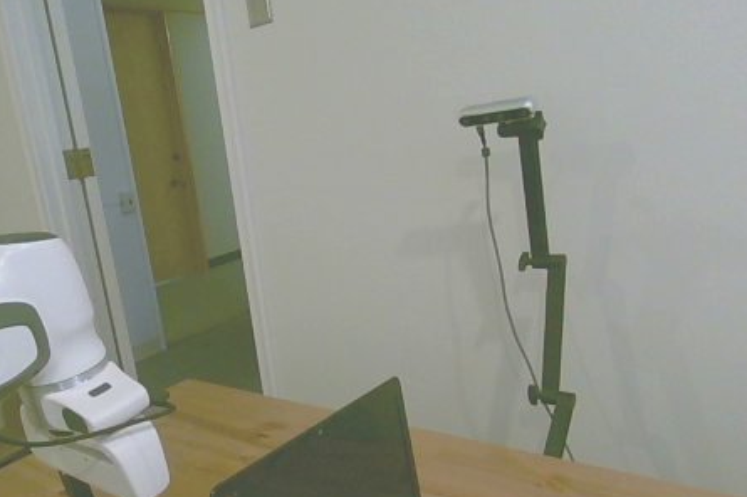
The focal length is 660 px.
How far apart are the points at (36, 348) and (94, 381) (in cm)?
7.5
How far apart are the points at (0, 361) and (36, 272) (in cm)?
8.3
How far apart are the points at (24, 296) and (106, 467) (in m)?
0.18
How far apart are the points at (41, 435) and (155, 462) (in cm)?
16.0
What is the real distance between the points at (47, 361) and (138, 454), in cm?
11.4
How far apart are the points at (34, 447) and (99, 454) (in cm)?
13.2
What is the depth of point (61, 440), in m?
0.66
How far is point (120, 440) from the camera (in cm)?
58.2
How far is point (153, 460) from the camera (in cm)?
60.1
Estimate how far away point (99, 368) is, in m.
0.62
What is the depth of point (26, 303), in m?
0.55
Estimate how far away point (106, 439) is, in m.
0.58
